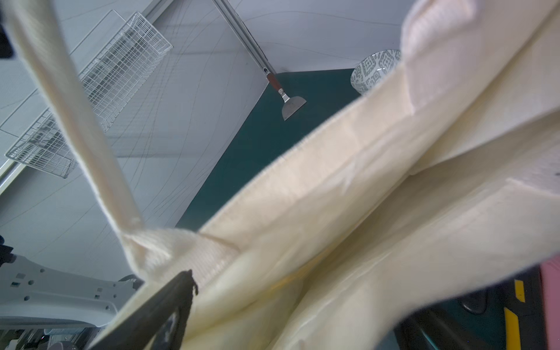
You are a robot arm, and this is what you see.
viewer distance to point (57, 179) - 50.5 cm
point (166, 67) to point (156, 168) dist - 30.1 cm
depth of point (166, 67) - 60.7 cm
